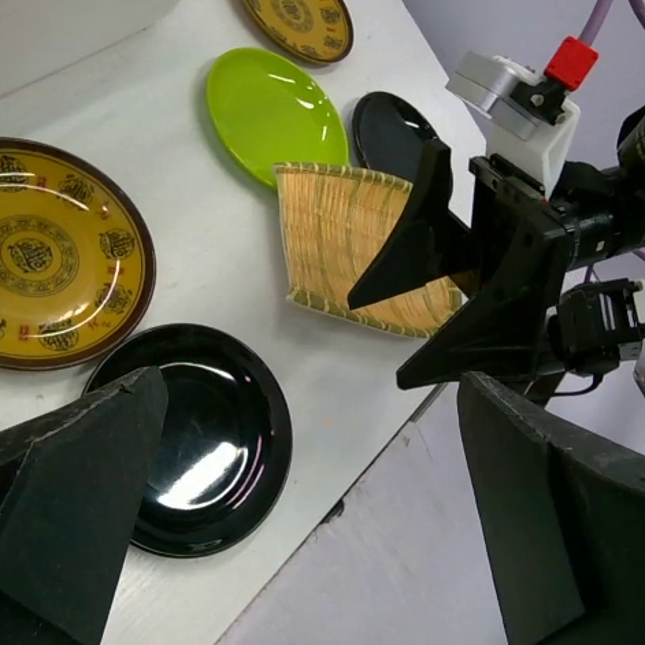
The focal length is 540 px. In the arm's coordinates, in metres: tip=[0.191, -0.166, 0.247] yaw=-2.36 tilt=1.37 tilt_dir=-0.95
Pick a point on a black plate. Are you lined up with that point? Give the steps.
Black plate: at (221, 466)
Going straight down, the gripper lands at: (83, 479)
Gap right in the picture ≈ 0.087 m
Gap up in the picture ≈ 0.017 m
Picture right, in the arm's axes = (cos(yaw), sin(yaw)) = (cos(-2.36), sin(-2.36)) = (-0.710, -0.704)
Picture up, in the arm's axes = (-sin(yaw), cos(yaw)) = (0.704, -0.710)
Move = gap right * picture right + gap up * picture up = 0.087 * (-0.710, -0.704) + 0.017 * (0.704, -0.710) = (-0.050, -0.073) m
New position = tip + move = (0.191, -0.166) + (-0.050, -0.073) = (0.141, -0.239) m
Distance to move = sqrt((-0.050)^2 + (-0.073)^2) = 0.088 m
Lined up (within 0.02 m)? 0.088 >= 0.02, so no
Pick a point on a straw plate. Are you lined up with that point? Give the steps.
Straw plate: at (340, 210)
Going straight down, the gripper lands at: (83, 479)
Gap right in the picture ≈ 0.175 m
Gap up in the picture ≈ 0.257 m
Picture right, in the arm's axes = (cos(yaw), sin(yaw)) = (cos(-2.36), sin(-2.36)) = (-0.710, -0.704)
Picture up, in the arm's axes = (-sin(yaw), cos(yaw)) = (0.704, -0.710)
Move = gap right * picture right + gap up * picture up = 0.175 * (-0.710, -0.704) + 0.257 * (0.704, -0.710) = (0.057, -0.306) m
New position = tip + move = (0.191, -0.166) + (0.057, -0.306) = (0.248, -0.472) m
Distance to move = sqrt(0.057^2 + (-0.306)^2) = 0.311 m
Lined up (within 0.02 m)? 0.311 >= 0.02, so no
